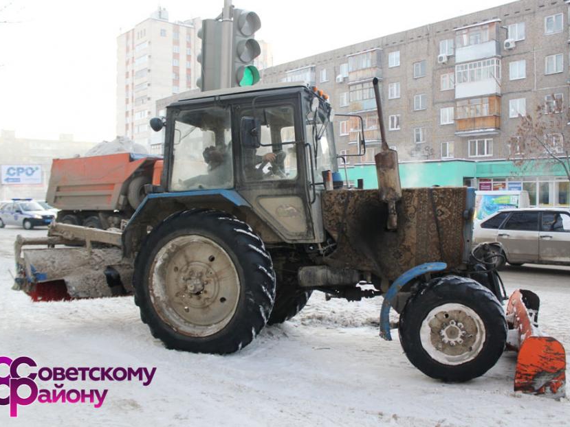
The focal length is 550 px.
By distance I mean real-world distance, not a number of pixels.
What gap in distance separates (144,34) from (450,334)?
8147 cm

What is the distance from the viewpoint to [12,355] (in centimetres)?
512

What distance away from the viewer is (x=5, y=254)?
51.9 ft

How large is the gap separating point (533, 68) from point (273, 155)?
3406 centimetres

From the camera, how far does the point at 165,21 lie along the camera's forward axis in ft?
259

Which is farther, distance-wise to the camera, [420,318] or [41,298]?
[41,298]

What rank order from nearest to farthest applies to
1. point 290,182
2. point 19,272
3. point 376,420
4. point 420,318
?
1. point 376,420
2. point 420,318
3. point 290,182
4. point 19,272

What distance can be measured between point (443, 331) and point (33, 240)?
17.6 ft

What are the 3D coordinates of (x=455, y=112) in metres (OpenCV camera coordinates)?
(11.65, -6.93, 37.72)

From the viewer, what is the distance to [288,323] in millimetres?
6734

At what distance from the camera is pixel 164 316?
5.57 meters

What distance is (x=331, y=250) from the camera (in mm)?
5620

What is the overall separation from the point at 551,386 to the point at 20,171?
6981cm

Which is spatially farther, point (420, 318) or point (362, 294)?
point (362, 294)

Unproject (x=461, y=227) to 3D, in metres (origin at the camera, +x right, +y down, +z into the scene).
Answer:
(1.63, 0.13, 5.10)

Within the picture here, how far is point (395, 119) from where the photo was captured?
41846mm

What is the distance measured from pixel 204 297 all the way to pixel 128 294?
1354mm

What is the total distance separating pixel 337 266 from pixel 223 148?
1.68 metres

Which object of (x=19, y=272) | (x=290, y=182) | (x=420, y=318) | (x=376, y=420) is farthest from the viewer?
(x=19, y=272)

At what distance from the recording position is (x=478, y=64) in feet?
120

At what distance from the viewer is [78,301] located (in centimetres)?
809

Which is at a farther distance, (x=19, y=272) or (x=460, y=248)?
(x=19, y=272)

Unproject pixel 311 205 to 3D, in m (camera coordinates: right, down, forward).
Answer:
(0.25, -0.08, 5.33)
